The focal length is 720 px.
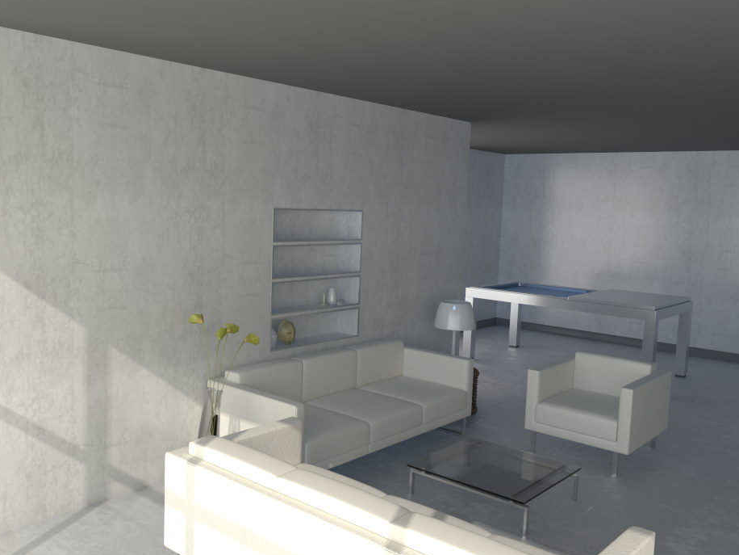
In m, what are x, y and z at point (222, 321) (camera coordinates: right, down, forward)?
(-0.94, 0.28, 4.57)

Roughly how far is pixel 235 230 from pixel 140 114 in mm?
959

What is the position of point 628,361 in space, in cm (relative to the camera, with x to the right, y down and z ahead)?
(189, 61, 527)

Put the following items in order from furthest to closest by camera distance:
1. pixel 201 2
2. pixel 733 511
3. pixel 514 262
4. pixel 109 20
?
pixel 514 262, pixel 733 511, pixel 109 20, pixel 201 2

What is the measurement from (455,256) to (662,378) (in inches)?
85.3

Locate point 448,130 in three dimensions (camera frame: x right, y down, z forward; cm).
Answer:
(70, -130, 633)

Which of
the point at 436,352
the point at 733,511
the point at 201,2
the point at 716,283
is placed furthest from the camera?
the point at 716,283

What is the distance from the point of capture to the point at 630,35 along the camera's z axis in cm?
314

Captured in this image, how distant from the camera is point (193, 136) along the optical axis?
14.0 ft

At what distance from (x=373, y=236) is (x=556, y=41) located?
2.62 m

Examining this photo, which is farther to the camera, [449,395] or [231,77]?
[449,395]

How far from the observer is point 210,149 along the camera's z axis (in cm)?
437

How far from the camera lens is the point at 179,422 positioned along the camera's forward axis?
4.39m

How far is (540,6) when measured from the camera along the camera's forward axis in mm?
2732

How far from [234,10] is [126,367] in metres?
2.14

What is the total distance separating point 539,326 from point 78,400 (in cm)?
749

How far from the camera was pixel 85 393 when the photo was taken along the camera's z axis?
388cm

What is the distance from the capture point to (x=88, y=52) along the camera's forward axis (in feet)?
12.2

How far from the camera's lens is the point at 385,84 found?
464 centimetres

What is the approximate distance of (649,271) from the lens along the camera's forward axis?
917 centimetres

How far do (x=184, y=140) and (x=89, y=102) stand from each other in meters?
0.62

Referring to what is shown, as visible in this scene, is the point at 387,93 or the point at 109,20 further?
the point at 387,93

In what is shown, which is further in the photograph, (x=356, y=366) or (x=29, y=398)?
(x=356, y=366)
